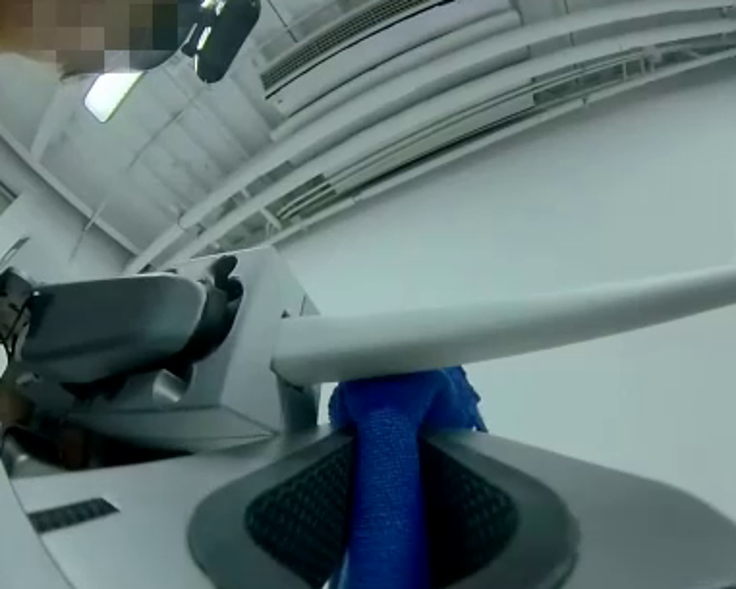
the point at (339, 47) range from camera: 108.7cm
farther from camera (the cloth @ (381, 512) vs the point at (648, 263)): the point at (648, 263)
the point at (366, 253) range from camera: 143.1cm
